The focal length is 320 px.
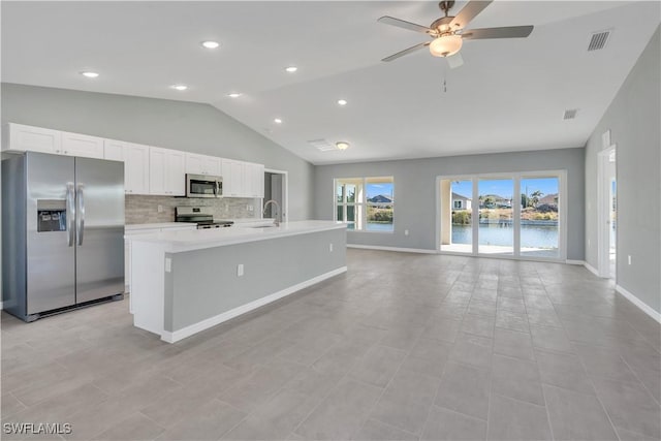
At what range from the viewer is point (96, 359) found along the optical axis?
247 cm

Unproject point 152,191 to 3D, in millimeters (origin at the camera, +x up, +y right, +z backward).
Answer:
(443, -2730, -4945)

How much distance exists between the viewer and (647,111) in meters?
3.50

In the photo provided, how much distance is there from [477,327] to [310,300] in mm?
1900

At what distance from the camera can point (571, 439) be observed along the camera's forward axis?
1.63m

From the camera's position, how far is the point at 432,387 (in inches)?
82.5

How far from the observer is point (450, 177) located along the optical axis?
26.0 ft

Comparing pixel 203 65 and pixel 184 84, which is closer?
pixel 203 65

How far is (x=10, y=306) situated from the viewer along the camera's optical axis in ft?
11.6

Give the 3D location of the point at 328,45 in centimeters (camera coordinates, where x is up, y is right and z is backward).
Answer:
(178, -2, -329)

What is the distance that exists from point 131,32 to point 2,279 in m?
3.20

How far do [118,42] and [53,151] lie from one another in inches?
72.2

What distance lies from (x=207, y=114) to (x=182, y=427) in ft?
18.4

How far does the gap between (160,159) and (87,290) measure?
2.21 metres

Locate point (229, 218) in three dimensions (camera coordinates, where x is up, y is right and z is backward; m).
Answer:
(0.04, -2.10, -6.73)

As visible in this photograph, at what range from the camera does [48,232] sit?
3.45 m

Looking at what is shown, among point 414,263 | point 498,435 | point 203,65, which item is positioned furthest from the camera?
point 414,263

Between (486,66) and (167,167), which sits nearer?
(486,66)

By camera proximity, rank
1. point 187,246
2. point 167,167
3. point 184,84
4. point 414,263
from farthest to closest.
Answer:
point 414,263 > point 167,167 > point 184,84 > point 187,246

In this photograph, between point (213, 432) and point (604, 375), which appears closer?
point (213, 432)

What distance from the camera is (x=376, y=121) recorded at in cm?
615

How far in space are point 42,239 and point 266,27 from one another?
317 centimetres

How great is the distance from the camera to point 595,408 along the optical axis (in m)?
1.88
